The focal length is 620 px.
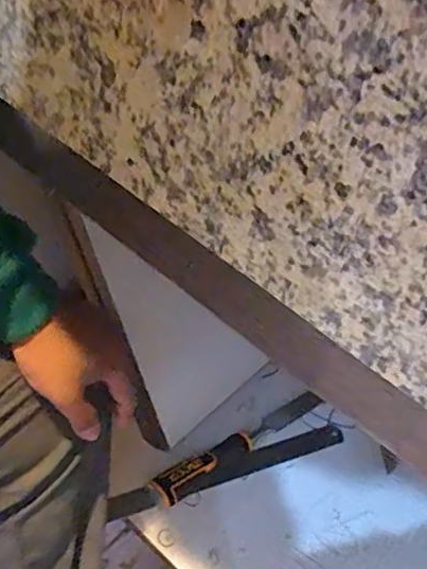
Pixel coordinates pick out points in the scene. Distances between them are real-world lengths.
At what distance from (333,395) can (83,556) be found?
38.0cm

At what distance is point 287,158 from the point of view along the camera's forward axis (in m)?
0.206

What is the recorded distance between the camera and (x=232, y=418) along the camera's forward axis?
77.2 cm

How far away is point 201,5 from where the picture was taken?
20.0 cm

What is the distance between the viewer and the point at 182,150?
0.787ft

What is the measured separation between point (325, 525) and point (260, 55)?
23.63 inches

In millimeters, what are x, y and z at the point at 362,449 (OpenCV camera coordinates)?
(181, 201, 750)

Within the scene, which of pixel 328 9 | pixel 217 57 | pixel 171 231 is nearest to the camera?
pixel 328 9

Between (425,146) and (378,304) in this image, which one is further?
(378,304)

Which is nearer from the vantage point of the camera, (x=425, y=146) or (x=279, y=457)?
(x=425, y=146)

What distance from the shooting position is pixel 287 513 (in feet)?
2.254

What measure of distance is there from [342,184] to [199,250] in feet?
0.448

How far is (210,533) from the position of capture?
2.163 feet

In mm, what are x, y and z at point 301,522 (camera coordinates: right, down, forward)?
(99, 268, 680)

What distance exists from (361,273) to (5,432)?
0.369 metres

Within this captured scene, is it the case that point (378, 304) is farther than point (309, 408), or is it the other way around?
point (309, 408)

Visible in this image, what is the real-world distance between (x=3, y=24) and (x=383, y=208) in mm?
186

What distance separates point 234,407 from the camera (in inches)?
30.56

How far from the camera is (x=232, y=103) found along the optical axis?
0.211m

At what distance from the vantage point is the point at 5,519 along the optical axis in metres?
0.501

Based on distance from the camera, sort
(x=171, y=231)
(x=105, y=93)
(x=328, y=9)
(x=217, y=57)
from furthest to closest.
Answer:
(x=171, y=231) > (x=105, y=93) > (x=217, y=57) > (x=328, y=9)

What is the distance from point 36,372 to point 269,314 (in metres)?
0.236

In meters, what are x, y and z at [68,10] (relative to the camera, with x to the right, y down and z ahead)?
(-0.055, -0.101, 0.244)
